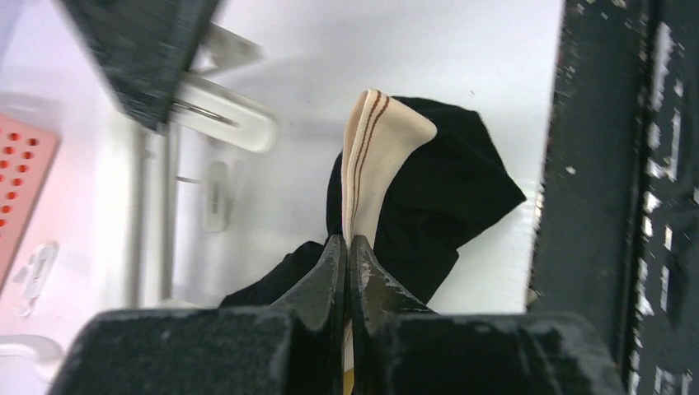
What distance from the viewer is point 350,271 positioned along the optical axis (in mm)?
104

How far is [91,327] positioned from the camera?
0.03 meters

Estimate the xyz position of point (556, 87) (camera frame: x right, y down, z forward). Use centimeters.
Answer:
(12.3, -6.8, 21.6)

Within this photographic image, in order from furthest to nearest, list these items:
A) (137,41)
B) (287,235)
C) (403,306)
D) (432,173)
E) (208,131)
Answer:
(287,235) > (432,173) > (208,131) > (137,41) > (403,306)

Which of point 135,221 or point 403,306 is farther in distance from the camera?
point 135,221

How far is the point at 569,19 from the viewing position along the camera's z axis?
22.2 centimetres

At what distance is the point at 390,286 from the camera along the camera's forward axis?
90 millimetres

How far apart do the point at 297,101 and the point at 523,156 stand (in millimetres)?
165

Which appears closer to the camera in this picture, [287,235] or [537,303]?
[537,303]

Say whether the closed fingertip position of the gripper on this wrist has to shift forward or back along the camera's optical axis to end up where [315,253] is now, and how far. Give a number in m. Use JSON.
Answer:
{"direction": "forward", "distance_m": 0.084}

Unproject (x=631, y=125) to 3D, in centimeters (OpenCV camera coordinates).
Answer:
(15.4, -4.1, 19.6)

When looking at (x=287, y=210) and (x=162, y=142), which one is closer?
(x=162, y=142)

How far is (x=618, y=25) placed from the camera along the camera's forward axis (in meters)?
0.21

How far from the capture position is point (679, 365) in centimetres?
15.4

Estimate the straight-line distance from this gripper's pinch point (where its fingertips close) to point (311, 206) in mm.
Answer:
104

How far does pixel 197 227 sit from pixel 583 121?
28.1 cm

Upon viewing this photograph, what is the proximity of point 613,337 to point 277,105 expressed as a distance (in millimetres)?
261

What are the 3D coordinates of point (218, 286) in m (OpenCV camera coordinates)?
(-0.102, 0.066, 0.265)

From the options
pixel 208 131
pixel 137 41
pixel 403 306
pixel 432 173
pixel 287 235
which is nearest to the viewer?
pixel 403 306

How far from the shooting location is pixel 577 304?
18.8cm

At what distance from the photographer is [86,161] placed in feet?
1.21

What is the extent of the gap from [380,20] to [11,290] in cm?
45.4

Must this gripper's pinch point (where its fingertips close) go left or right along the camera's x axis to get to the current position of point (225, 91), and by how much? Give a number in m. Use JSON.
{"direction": "left", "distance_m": 0.045}

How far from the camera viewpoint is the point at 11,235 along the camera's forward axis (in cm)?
37.4

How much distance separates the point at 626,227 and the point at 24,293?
513mm

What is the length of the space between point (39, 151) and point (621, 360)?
529mm

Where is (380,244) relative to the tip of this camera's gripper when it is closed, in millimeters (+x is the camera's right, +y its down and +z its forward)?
(15, 5, 31)
